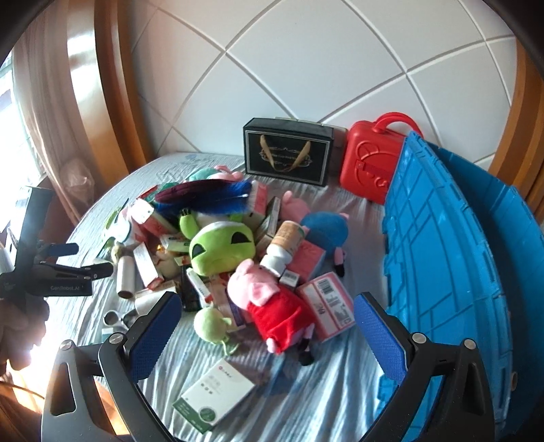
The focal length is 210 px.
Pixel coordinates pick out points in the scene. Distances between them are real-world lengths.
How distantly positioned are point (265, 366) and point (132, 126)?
1.033 meters

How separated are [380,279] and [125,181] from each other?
1018 millimetres

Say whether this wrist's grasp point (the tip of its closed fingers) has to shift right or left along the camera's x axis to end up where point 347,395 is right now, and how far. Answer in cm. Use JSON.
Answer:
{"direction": "right", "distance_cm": 14.1}

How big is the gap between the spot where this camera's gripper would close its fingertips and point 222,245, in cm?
26.6

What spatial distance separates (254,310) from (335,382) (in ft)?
0.675

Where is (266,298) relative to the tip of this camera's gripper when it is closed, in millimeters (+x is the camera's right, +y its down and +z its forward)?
(-5, 72, 204)

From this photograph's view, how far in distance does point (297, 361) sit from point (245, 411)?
5.37 inches

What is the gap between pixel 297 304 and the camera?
1.070 ft

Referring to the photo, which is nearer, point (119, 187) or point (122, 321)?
point (122, 321)

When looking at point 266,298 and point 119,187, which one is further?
point 119,187

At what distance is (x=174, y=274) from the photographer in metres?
0.422

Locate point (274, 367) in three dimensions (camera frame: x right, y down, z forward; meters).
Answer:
(0.010, 0.245, 0.322)

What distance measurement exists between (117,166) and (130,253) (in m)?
0.683

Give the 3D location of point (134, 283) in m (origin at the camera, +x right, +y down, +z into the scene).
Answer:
(-0.311, 0.119, 0.402)

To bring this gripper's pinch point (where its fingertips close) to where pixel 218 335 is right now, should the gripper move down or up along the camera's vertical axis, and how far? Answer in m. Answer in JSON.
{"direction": "down", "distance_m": 0.144}

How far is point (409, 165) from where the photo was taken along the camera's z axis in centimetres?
37.4

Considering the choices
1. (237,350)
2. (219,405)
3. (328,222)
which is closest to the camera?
(219,405)

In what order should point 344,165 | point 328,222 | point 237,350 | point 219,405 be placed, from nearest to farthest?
point 219,405, point 237,350, point 328,222, point 344,165

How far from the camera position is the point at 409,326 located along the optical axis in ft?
0.862

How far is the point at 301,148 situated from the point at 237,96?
386mm

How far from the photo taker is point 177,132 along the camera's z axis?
0.848m

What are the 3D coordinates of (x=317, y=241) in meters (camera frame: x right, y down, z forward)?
(0.105, 0.022, 0.446)

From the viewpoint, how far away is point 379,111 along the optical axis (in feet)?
1.658

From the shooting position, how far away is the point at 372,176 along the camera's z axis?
57.5 cm

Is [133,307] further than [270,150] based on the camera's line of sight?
No

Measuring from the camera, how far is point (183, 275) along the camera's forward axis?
0.415 meters

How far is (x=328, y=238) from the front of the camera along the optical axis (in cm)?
44.5
